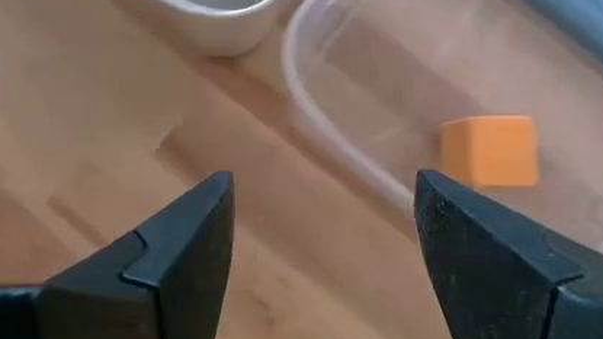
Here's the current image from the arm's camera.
[request] Looking at the picture, what's the actual width of the orange block near [487, 143] (centimeters)? No need to be exact.
[reply] Probably around 3 cm.
[request] Tell me how long the orange block near [487, 143] is, end to end. I need it in centimeters. No need to be exact.
[reply] I'd put the orange block near [487, 143] at 4 cm.
[request] How far away from the viewer does the orange block near [487, 143] sit (centimeters)? No need to be exact.
[reply] 20 cm or so.
